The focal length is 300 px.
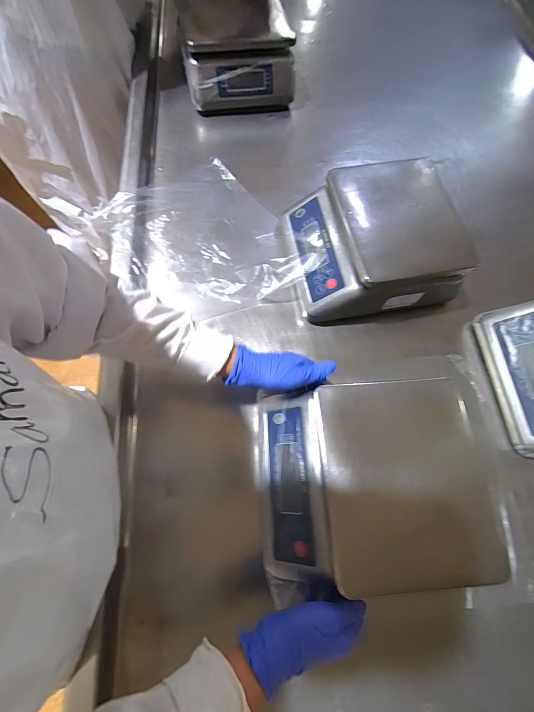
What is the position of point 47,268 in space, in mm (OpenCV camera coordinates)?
(-182, -73, 247)

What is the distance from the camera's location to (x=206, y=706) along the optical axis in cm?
24.7

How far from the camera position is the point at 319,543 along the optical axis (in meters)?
0.345

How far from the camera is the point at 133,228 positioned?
1.689 feet

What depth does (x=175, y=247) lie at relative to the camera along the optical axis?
0.528m

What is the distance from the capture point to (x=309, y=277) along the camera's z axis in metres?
0.500

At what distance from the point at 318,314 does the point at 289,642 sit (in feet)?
1.346

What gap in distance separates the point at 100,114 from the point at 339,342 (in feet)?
2.371

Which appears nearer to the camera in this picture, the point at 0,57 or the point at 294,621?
the point at 294,621

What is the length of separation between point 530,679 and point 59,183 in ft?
4.219

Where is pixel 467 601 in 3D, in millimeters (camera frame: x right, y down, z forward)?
(272, 333, 403)

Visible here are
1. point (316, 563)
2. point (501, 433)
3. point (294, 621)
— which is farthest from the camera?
point (501, 433)

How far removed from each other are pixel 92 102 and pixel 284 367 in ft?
2.409

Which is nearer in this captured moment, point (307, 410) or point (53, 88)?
point (307, 410)

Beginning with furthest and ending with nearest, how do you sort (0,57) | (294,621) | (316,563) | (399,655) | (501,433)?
(0,57) > (501,433) > (399,655) > (316,563) > (294,621)

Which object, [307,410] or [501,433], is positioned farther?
[501,433]

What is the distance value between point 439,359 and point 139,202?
0.593 metres

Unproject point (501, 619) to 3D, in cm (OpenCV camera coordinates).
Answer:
(31.3, 35.3, 39.6)

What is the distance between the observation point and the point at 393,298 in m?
0.488

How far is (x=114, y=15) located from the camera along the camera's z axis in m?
0.561

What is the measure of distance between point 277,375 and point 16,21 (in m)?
0.767

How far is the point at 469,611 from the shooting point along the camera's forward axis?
1.308 feet

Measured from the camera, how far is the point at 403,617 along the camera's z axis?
39.7 cm
